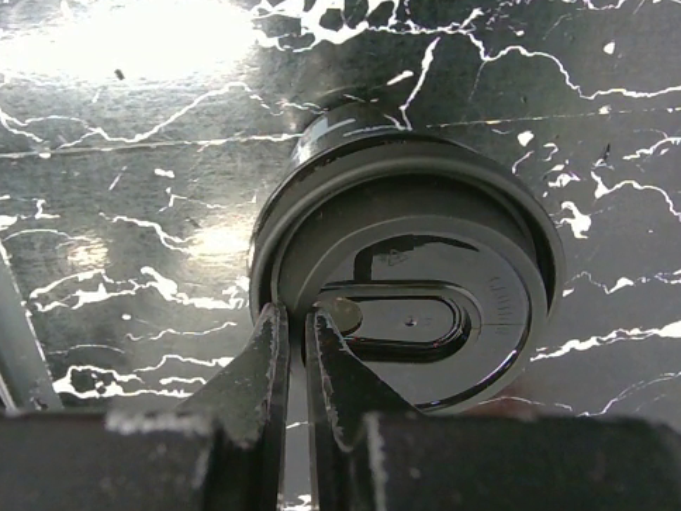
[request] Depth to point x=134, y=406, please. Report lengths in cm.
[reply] 32.0
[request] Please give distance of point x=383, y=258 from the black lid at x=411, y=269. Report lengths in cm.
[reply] 0.8
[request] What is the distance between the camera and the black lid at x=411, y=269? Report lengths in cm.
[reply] 14.1
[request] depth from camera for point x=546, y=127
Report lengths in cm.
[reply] 25.4
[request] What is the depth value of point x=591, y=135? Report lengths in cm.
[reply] 25.8
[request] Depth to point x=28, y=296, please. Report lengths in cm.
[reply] 28.0
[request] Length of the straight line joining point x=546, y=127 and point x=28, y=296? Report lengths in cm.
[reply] 27.1
